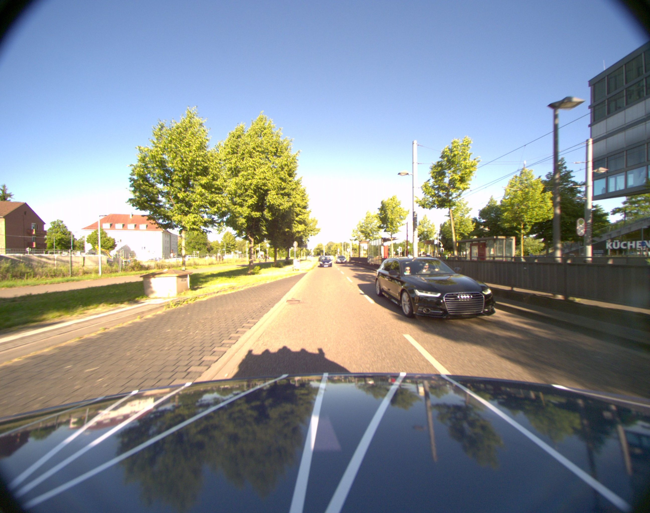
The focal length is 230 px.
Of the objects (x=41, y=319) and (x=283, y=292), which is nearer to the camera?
(x=41, y=319)

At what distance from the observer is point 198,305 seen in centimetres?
764

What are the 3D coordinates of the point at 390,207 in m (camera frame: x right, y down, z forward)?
(5.47, -4.46, 19.58)

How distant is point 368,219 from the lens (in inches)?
1125

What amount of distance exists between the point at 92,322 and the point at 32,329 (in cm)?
92

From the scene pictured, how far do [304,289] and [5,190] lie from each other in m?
89.4

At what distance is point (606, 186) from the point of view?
34530 millimetres

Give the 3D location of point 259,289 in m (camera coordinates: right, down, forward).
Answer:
(-3.31, 1.50, 11.37)

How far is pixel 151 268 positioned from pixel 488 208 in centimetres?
5072

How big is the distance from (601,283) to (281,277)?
14974mm

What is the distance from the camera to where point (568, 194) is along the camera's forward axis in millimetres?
26380

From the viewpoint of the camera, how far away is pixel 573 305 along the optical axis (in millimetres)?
4768

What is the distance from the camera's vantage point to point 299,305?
26.7 ft

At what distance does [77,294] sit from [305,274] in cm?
1311

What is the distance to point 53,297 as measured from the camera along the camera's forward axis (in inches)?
353

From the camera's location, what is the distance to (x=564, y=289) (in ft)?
16.3

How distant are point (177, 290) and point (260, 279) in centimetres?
678

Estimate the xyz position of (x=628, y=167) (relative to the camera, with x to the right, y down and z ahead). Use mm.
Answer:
(42285, -12766, 31981)

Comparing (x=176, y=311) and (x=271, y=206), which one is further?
(x=271, y=206)

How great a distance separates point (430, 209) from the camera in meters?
10.8

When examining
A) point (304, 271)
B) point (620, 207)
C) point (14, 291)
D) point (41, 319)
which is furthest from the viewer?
point (620, 207)

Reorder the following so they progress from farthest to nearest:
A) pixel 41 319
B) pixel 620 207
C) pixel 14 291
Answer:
pixel 620 207 → pixel 14 291 → pixel 41 319

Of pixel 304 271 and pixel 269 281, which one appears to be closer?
pixel 269 281
